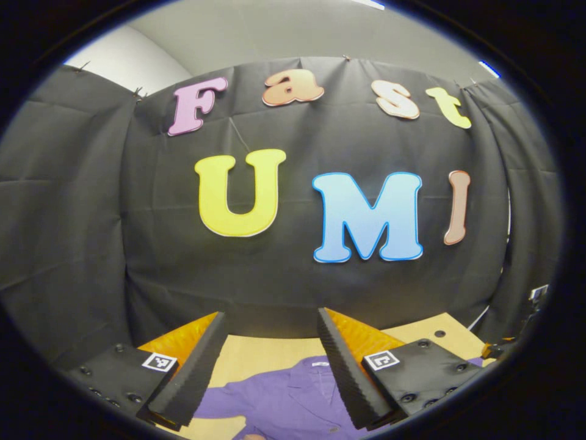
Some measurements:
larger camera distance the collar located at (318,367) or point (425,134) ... Point (425,134).
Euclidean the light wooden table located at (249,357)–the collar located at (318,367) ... 9.8 inches.
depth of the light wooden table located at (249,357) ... 20.5 inches.
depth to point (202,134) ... 28.4 inches.
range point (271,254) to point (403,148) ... 26.9 inches.
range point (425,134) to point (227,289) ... 43.2 inches.
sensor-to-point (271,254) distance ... 26.2 inches.
